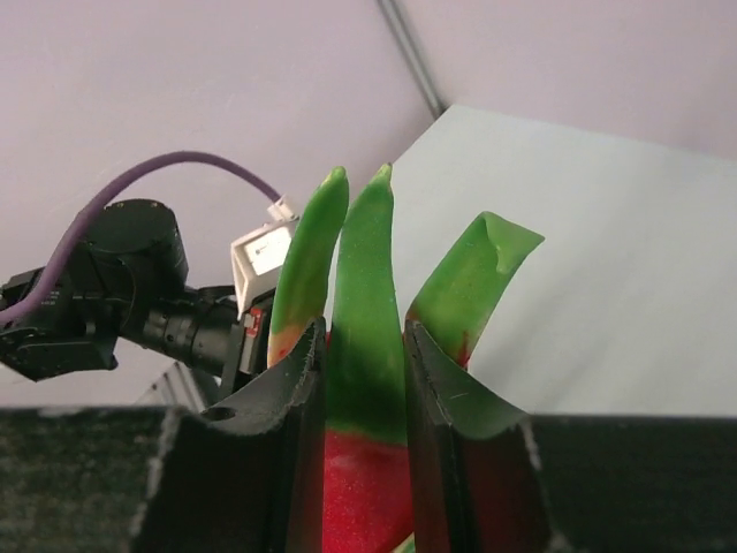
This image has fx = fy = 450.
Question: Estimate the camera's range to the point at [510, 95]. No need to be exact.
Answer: 75 cm

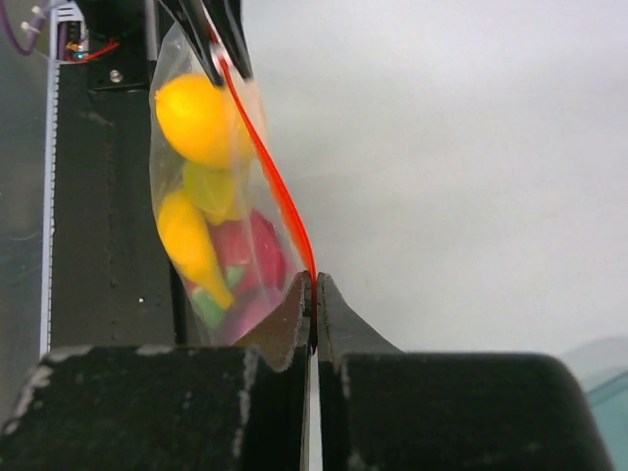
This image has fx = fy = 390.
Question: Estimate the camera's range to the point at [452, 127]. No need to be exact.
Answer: 49 cm

